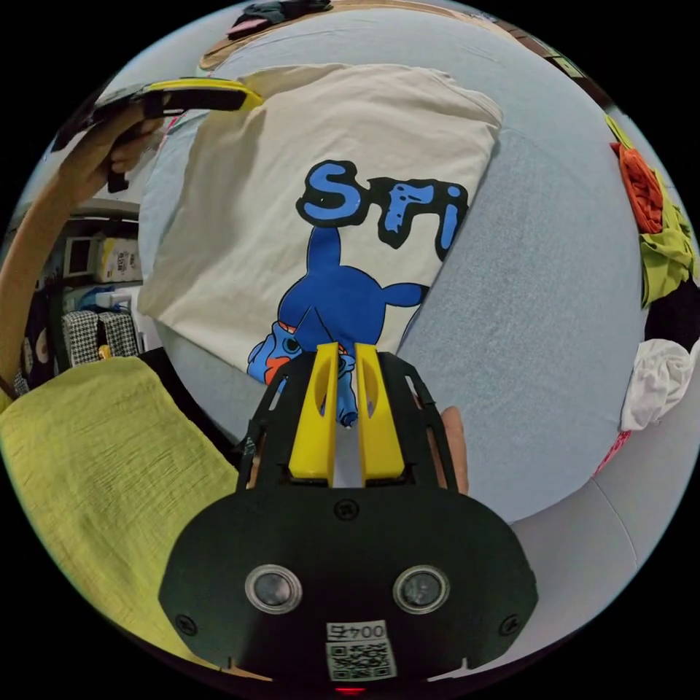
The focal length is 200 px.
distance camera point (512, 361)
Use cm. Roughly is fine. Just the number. 16
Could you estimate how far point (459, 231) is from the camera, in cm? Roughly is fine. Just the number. 14
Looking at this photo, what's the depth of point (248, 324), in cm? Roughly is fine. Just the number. 17
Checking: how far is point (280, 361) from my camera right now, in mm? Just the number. 175
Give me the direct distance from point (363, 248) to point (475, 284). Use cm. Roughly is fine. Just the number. 10
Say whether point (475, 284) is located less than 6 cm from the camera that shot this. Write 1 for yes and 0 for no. 0
